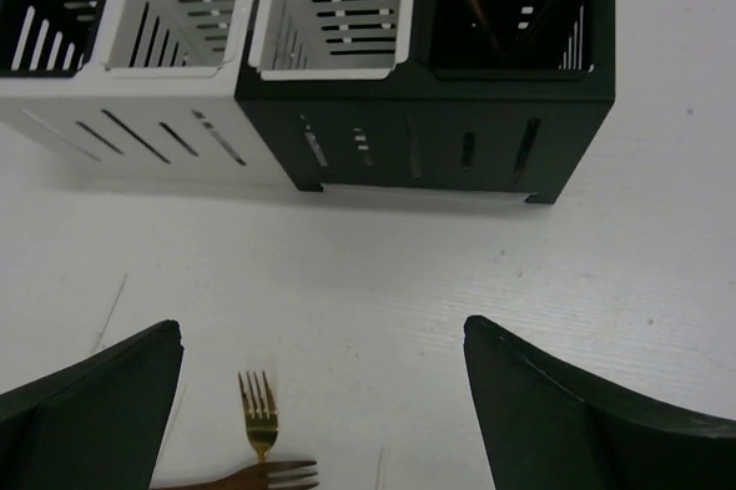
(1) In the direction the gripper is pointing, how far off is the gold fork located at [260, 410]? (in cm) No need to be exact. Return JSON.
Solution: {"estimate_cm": 6}
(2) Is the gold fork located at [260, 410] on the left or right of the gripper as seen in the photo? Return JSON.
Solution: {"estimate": "left"}
